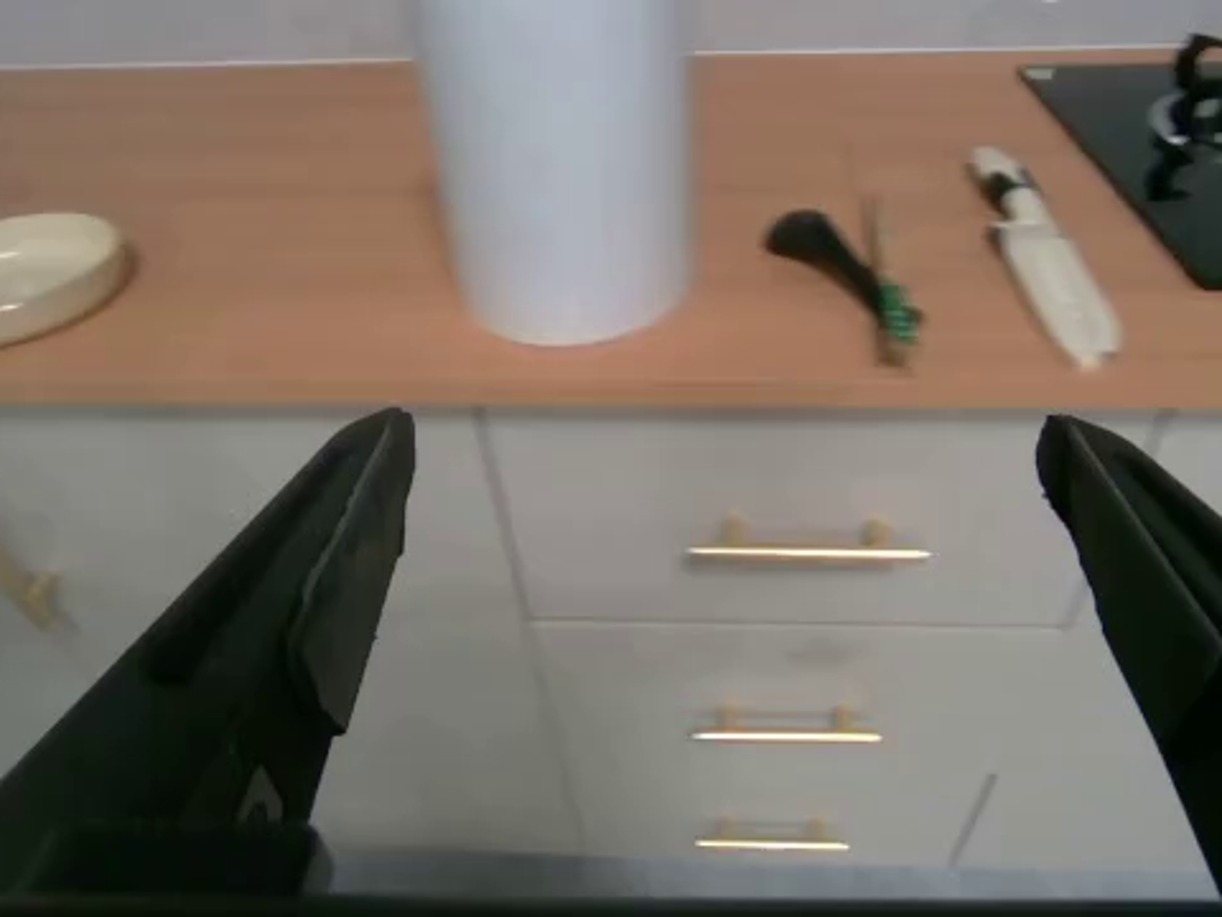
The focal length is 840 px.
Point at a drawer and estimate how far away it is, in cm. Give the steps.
Position in the image: (642, 678)
Edges: (564, 739), (1007, 747)
Span in pixels = √((1007 − 564)² + (747 − 739)²) = 443 px
True span ≈ 36.6 cm
Distance = focal length × true span / span in pixels = 840 × 36.6 / 443 = 69.4 cm
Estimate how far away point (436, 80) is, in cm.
39.0
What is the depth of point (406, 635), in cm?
61.3
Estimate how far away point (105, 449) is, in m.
0.49
